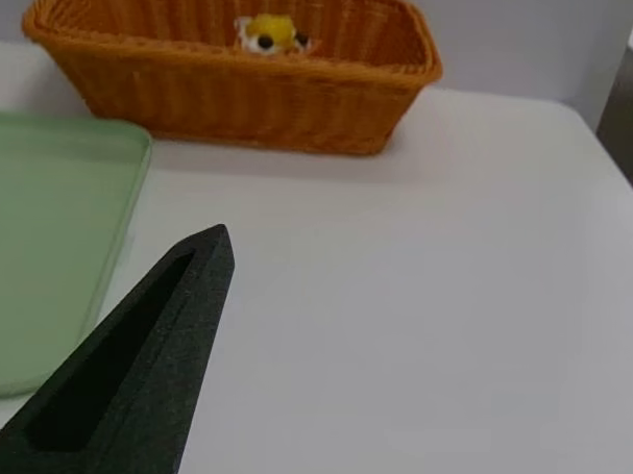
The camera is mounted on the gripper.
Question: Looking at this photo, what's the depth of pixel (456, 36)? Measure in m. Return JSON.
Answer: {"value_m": 0.665}

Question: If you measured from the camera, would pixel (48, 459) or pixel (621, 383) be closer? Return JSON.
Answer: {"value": "pixel (48, 459)"}

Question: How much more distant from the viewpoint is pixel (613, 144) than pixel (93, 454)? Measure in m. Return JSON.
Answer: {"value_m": 1.011}

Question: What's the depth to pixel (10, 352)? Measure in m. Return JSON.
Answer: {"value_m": 0.356}

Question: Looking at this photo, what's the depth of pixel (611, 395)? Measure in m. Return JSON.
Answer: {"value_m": 0.356}

